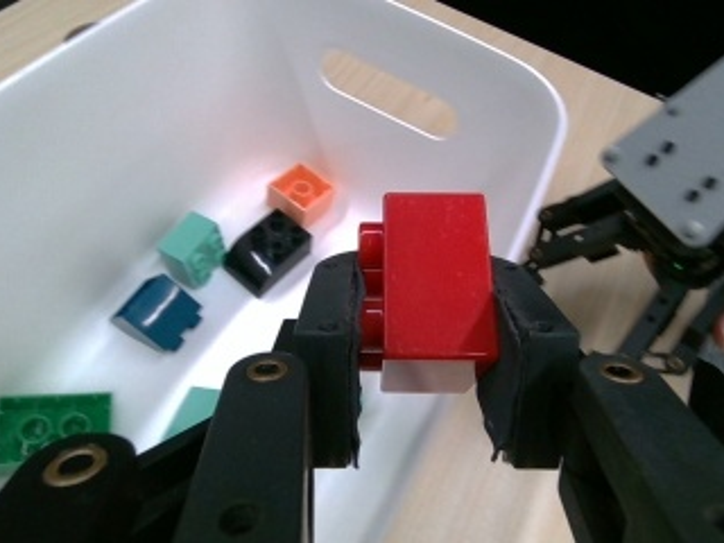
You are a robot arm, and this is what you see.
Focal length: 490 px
Q1. Please work out how wide the red plastic building brick located at (299,191) is.
A1. 38 mm

Q2. The red plastic building brick located at (299,191) and the green brick located at (191,247): which of them is farther from the lens?
A2. the red plastic building brick

